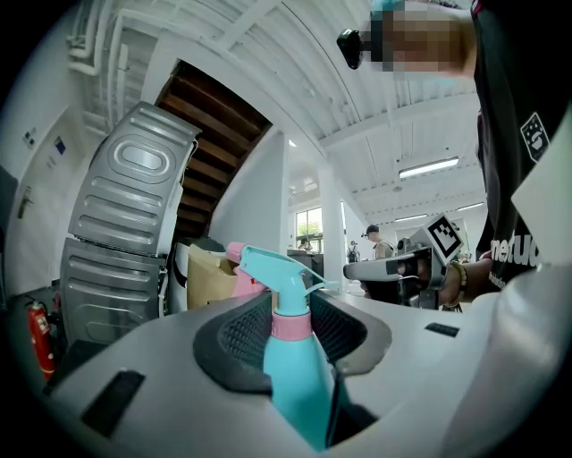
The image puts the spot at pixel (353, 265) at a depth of 17.9 cm.
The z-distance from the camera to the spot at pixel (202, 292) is 52.4 cm.
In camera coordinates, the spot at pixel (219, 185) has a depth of 179.9 cm.
